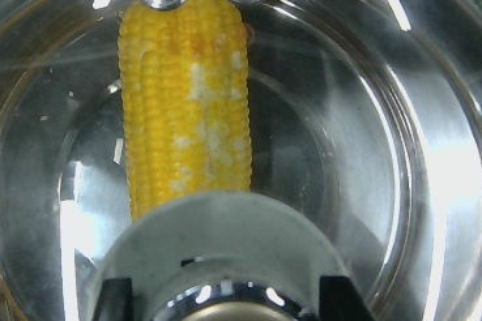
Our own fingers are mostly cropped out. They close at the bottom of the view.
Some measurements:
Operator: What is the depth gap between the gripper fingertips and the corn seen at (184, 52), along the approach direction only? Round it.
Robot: ~7 centimeters
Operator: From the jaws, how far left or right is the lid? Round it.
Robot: 7 centimeters right
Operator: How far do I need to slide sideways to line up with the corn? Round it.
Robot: 1 centimeter left
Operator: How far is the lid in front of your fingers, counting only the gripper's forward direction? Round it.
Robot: ~6 centimeters
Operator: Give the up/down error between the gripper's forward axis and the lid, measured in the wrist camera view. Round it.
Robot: 4 centimeters up
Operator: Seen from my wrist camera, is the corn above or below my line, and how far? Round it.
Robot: 6 centimeters up
